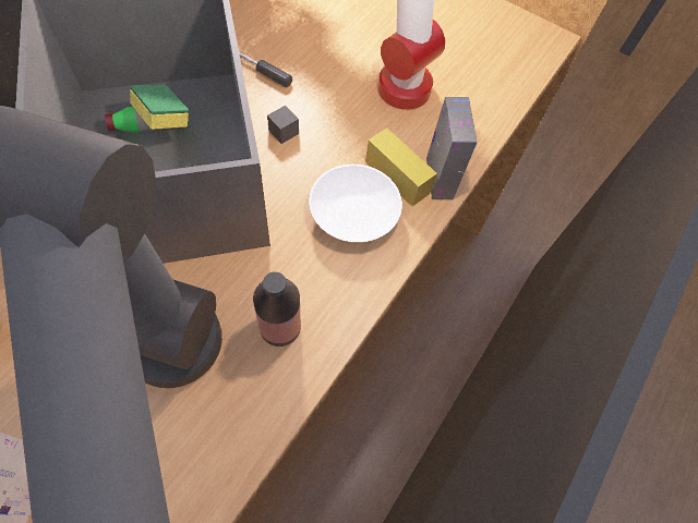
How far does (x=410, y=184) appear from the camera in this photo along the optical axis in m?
0.910

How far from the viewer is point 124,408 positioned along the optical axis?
370mm

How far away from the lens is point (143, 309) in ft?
1.948

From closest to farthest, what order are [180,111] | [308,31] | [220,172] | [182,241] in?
1. [220,172]
2. [182,241]
3. [180,111]
4. [308,31]

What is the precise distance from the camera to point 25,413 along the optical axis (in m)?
0.361

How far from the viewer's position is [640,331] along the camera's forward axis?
0.469 meters

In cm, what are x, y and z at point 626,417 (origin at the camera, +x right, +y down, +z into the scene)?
(22.2, 12.5, 43.4)

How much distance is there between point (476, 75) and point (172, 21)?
589 mm

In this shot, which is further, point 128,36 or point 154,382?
point 128,36

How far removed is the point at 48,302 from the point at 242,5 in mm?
972

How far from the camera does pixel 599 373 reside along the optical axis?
0.503m

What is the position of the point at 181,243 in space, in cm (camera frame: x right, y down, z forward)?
(-25.5, -2.7, 82.7)

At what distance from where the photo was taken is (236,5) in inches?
45.48

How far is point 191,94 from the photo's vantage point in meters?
1.030

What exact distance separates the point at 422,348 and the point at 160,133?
1.072m

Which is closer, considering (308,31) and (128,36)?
(128,36)

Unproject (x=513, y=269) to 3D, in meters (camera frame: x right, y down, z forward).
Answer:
(0.570, 0.028, 1.885)

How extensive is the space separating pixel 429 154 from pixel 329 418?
3.074 ft

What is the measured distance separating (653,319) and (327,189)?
22.77 inches

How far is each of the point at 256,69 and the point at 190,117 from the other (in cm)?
16.5

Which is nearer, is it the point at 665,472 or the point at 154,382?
the point at 154,382

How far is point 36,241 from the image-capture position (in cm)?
38.2

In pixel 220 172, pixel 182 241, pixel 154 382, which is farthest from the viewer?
pixel 182 241
